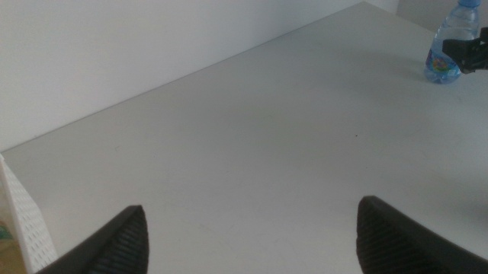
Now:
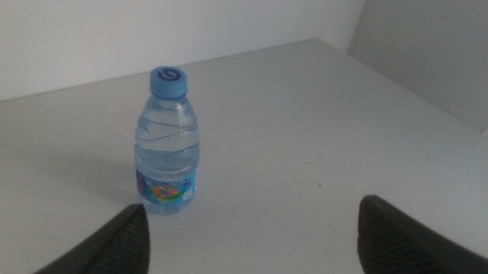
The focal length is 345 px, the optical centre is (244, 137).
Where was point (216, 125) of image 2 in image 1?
[272, 98]
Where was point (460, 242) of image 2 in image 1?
[477, 169]
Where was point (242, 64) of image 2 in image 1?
[290, 40]
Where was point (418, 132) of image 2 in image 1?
[453, 78]
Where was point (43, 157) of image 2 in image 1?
[155, 136]
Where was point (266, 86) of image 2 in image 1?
[312, 57]
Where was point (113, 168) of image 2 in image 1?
[201, 139]
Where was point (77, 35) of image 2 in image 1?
[162, 45]
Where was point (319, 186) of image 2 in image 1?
[356, 136]
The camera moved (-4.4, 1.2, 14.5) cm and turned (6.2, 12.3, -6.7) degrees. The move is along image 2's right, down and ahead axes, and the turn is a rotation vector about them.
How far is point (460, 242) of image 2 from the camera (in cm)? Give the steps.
In image 1: (477, 169)
Lens distortion: small
With the camera's turn undone = (477, 169) rotated by (-6.2, -12.3, 6.7) degrees = (378, 222)
Parallax in x = 378 − 460 = -82 px
Pixels from centre = 378 − 244 = 134 px
Depth = (focal length × move right − pixels from centre × move ahead) ÷ parallax = (345 × (-4.4) − 134 × 14.5) ÷ (-82) = (-1518 − 1943) ÷ (-82) = -3461 ÷ (-82) = 42.2 cm
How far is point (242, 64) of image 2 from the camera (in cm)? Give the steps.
In image 1: (290, 40)
Lens distortion: small
With the camera's turn undone = (290, 40) rotated by (-6.2, -12.3, 6.7) degrees = (224, 81)
Parallax in x = 224 − 242 = -18 px
Pixels from centre = 224 − 244 = -20 px
Depth = (focal length × move right − pixels from centre × move ahead) ÷ parallax = (345 × (-4.4) − (-20) × 14.5) ÷ (-18) = (-1518 − (-290)) ÷ (-18) = -1228 ÷ (-18) = 68.2 cm
